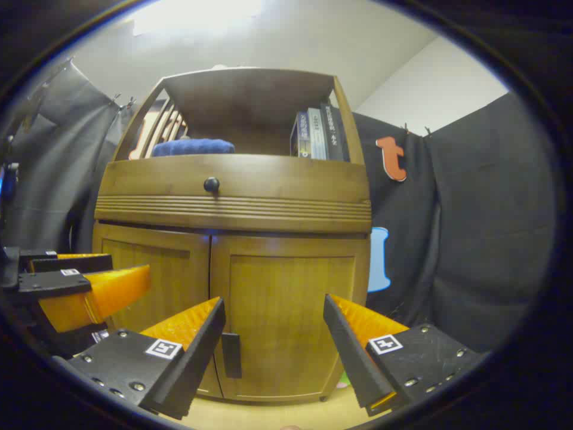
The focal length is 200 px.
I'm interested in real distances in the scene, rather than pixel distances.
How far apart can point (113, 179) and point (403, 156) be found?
1.181 meters

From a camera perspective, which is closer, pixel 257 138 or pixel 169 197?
pixel 169 197

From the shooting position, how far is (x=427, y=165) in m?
0.879

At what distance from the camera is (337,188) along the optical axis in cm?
30.9

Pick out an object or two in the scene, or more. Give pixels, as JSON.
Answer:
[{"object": "pale wooden floor", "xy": [270, 412]}]

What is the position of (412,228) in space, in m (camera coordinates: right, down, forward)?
(0.594, 0.066, 0.758)

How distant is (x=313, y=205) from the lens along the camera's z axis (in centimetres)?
29.4

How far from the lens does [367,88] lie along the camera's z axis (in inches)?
89.27

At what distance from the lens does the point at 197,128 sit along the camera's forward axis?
28.35 inches

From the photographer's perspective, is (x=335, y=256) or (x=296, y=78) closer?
(x=335, y=256)

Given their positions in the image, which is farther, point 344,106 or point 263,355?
point 344,106

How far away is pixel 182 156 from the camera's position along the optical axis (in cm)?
27.9

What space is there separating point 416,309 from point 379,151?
92.0 centimetres

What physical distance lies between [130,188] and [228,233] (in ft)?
0.666

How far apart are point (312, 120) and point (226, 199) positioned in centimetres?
40.0

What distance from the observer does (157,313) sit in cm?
21.7

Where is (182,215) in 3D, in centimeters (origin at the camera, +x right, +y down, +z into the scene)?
(-15.3, 0.0, 25.4)

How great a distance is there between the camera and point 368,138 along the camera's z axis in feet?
2.750
